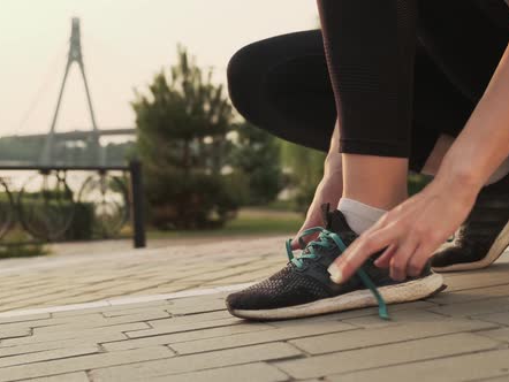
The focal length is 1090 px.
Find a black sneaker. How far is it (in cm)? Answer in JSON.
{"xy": [318, 285], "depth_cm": 135.9}
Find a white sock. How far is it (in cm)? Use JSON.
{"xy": [359, 214], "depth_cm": 135.5}
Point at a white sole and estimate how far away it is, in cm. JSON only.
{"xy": [350, 299], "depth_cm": 136.7}
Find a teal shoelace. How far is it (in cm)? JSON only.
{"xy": [329, 243], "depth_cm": 137.1}
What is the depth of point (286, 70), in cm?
174.4
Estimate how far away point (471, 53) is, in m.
1.532
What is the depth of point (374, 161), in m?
1.335
